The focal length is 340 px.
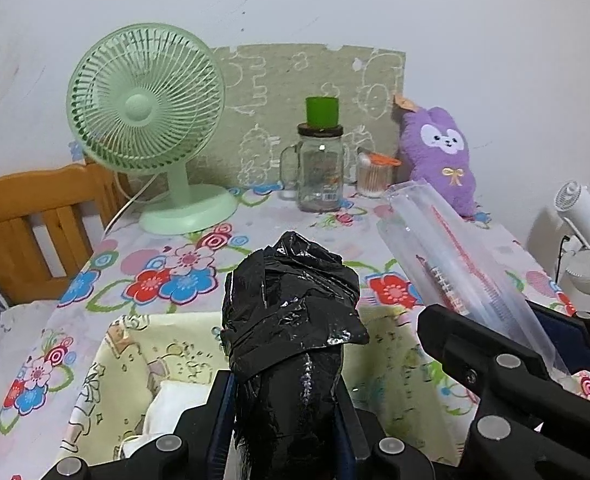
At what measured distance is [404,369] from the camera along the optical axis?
18.2 centimetres

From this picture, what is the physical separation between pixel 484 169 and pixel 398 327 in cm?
65.5

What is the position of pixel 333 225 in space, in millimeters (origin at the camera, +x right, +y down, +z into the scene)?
(60, -23, 518)

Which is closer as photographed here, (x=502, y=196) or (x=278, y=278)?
(x=278, y=278)

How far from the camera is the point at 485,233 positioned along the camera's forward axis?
51.2 centimetres

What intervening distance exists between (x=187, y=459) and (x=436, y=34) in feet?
2.421

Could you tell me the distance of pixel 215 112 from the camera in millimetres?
417

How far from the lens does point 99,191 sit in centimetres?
59.9

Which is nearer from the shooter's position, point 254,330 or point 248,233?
point 254,330

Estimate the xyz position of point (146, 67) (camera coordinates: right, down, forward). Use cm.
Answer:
(-17.4, -21.9, 34.4)

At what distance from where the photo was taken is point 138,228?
0.530 metres

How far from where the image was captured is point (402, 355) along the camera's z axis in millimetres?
189

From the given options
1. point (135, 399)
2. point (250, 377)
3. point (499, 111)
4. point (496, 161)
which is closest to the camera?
point (250, 377)

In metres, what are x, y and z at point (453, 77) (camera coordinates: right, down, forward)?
(0.326, -0.348, 0.582)

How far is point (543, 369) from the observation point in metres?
0.066

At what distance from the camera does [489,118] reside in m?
0.625

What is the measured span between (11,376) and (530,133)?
3.690 feet

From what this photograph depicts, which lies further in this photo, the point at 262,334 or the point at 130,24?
the point at 130,24

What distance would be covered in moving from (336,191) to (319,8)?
35.5cm

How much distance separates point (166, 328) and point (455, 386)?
249mm

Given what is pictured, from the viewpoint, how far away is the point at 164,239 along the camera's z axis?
0.493 metres

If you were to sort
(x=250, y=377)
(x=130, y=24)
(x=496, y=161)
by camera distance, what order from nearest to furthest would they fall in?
(x=250, y=377) < (x=130, y=24) < (x=496, y=161)

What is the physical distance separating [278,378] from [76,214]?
2.409 feet
